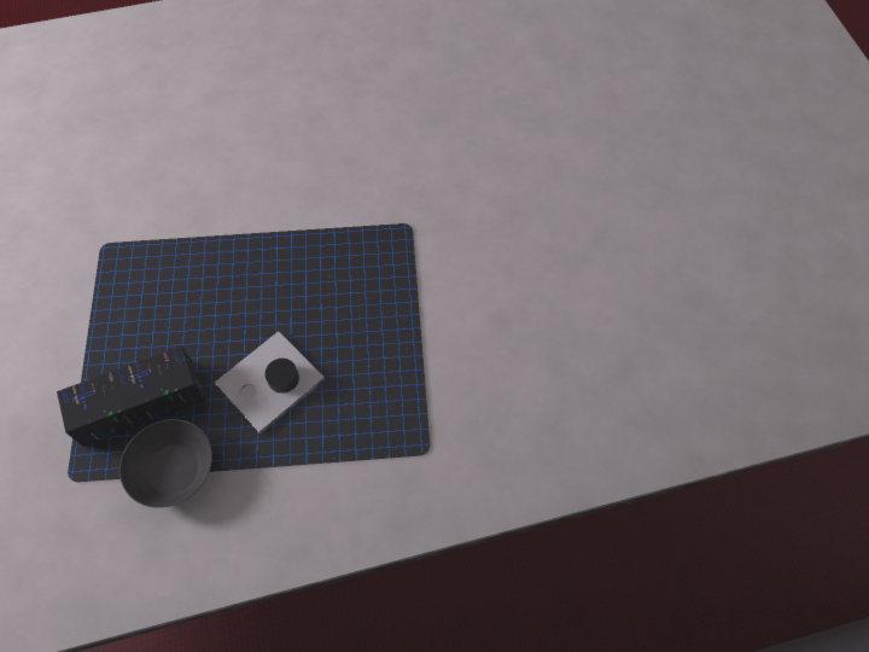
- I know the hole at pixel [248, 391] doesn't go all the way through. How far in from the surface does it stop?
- 0.2 inches
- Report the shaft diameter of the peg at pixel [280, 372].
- 1.7 inches
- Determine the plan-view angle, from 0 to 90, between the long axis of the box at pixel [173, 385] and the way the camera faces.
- 67 deg
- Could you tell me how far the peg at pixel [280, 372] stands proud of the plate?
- 0.9 inches
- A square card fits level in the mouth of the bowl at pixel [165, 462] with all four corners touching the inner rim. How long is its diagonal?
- 4.5 inches
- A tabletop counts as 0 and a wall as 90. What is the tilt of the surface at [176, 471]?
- 0 deg
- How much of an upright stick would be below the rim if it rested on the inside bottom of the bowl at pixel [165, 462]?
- 1.2 inches
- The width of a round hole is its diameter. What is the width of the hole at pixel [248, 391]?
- 0.9 inches
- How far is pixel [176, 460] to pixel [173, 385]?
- 4.0 inches
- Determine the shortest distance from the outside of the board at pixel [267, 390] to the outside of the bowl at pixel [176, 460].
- 2.3 inches
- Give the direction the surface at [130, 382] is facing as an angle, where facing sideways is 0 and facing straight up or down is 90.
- 90 deg
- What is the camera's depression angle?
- 63 deg
